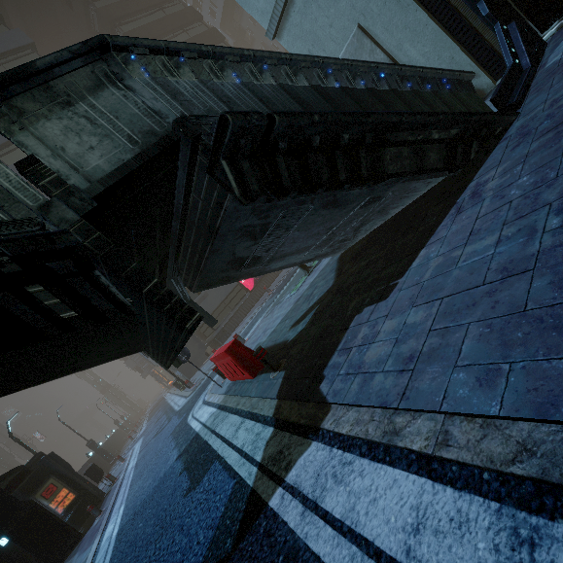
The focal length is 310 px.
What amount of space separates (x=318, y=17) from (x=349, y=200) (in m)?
7.39

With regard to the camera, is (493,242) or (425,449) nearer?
(425,449)

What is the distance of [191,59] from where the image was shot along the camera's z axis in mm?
3380

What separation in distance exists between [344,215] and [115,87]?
3945 mm

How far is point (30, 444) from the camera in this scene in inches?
2394

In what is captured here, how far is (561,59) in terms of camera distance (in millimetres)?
4978

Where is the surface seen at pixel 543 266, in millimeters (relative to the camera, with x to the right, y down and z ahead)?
(1883, -103, 2177)

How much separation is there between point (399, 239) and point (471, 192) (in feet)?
4.61

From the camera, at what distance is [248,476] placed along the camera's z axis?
3.90 m

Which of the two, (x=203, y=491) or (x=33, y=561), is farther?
(x=33, y=561)

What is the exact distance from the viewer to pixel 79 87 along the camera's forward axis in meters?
2.87

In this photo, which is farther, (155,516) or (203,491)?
(155,516)

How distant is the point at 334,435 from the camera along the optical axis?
9.92 ft

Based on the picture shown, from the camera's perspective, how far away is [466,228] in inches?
142

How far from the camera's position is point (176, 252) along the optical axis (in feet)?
18.4

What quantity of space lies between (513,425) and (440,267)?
2.11m

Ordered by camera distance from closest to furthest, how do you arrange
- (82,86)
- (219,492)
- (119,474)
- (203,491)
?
(82,86)
(219,492)
(203,491)
(119,474)

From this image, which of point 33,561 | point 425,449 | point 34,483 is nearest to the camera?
point 425,449

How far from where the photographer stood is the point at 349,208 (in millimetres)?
5486

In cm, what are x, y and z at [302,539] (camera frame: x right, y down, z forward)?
(17, 195, 237)

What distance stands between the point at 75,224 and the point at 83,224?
50 mm

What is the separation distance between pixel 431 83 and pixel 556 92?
1746 millimetres

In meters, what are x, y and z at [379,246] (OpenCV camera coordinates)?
(1.97, -0.70, 6.16)
